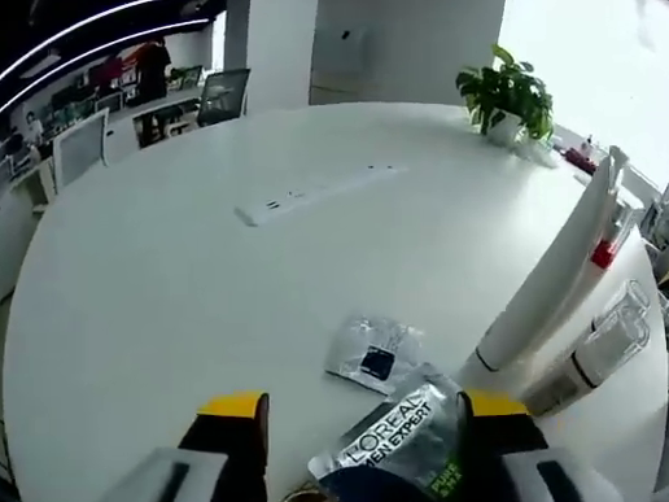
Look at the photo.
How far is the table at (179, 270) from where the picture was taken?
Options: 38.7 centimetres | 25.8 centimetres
25.8 centimetres

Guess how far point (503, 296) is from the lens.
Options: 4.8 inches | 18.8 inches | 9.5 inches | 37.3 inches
9.5 inches

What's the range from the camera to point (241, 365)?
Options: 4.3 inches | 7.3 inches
7.3 inches

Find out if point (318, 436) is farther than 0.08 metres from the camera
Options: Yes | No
Yes

